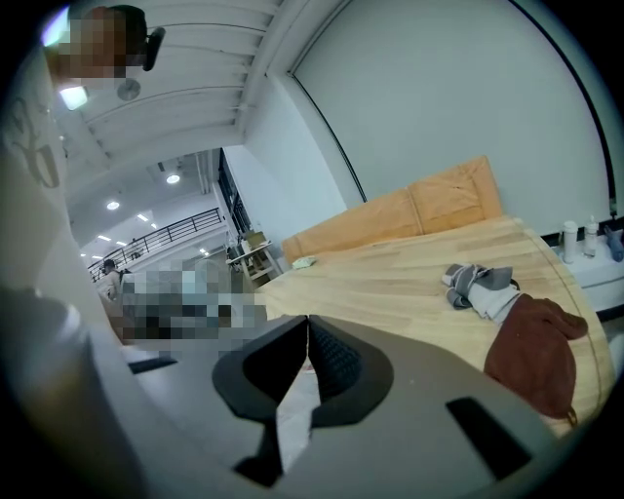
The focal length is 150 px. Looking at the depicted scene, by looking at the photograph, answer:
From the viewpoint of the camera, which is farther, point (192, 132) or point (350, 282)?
point (192, 132)

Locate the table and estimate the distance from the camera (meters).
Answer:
[409,274], 0.407 meters

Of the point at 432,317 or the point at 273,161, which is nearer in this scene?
the point at 432,317

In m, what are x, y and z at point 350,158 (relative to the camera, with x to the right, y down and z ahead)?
(0.338, -0.747, 1.109)

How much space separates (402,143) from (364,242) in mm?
727

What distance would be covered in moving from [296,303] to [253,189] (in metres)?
2.234

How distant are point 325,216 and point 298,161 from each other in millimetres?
565

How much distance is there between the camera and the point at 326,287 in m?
0.609

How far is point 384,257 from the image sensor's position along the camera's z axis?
62.2cm

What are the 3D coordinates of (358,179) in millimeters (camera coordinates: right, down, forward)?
(404, -566, 1144)

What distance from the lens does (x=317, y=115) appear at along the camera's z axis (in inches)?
42.22

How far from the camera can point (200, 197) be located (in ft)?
17.599

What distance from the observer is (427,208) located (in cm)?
61.1

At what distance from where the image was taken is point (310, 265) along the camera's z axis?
1093mm

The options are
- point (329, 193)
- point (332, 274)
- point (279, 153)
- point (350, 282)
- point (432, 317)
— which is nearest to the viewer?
point (432, 317)

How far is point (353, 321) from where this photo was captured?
1.103 ft

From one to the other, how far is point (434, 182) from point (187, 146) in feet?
8.617

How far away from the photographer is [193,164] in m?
4.177
